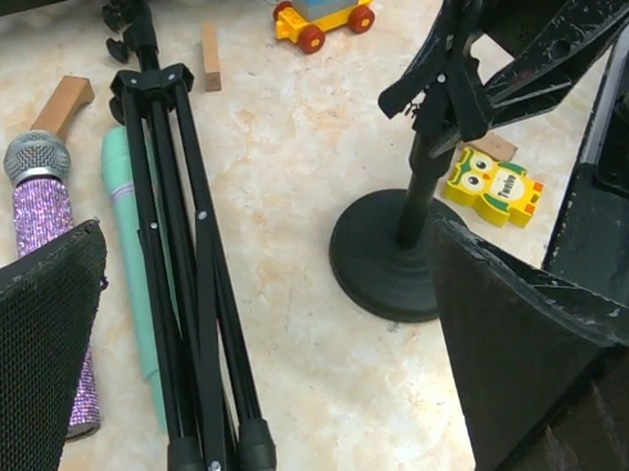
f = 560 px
If the owl toy and the mint-green microphone at <116, 146> were packed in a box in reverse order from how the photo shows them, which side would the owl toy be on, right or left?
1: left 2: right
1

Suppose the owl toy got nudged directly away from the glittery purple microphone at <36, 155>. Would it move to the right or left in the image?
1: right 2: left
1

